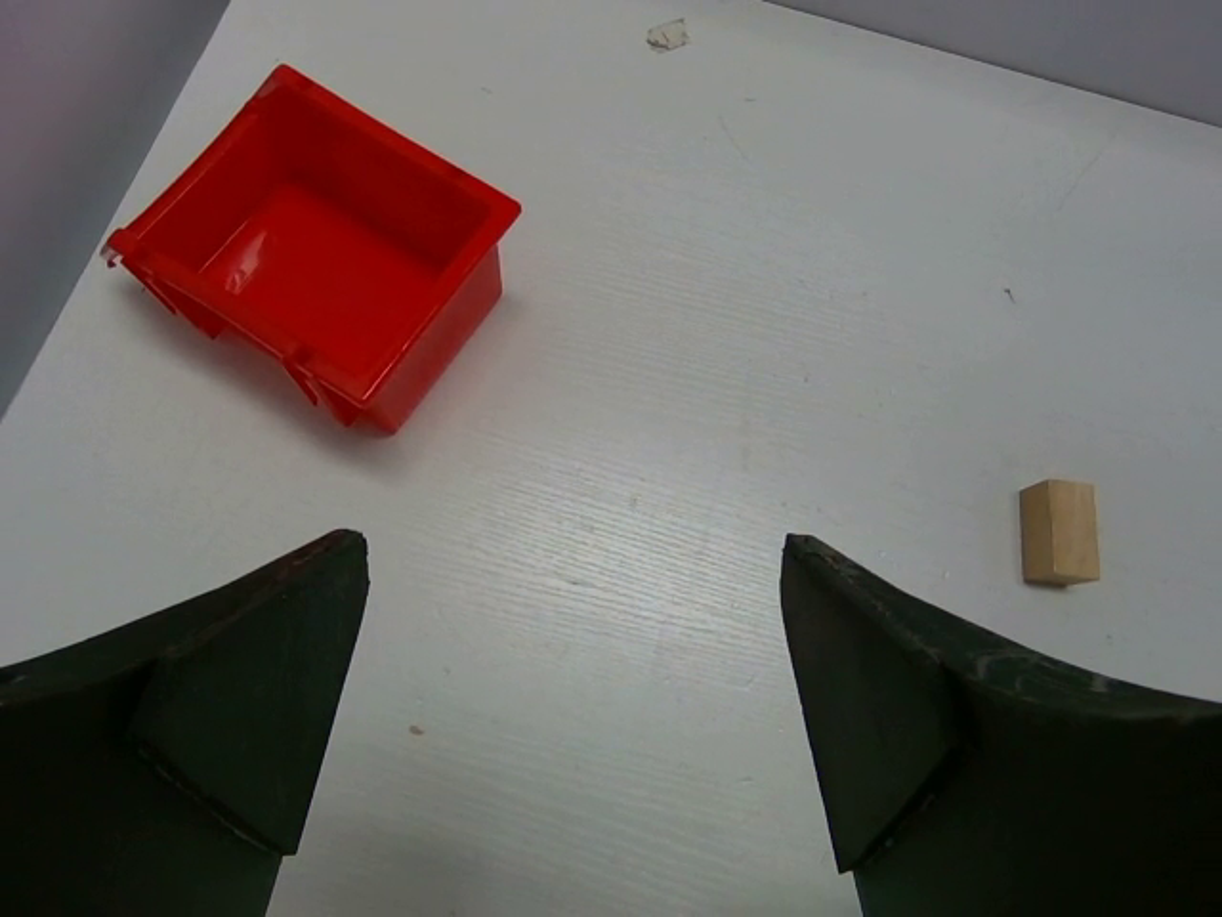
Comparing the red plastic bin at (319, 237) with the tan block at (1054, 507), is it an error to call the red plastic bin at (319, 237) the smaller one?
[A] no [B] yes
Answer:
B
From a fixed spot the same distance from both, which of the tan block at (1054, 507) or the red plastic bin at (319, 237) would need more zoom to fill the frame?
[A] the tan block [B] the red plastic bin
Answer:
A
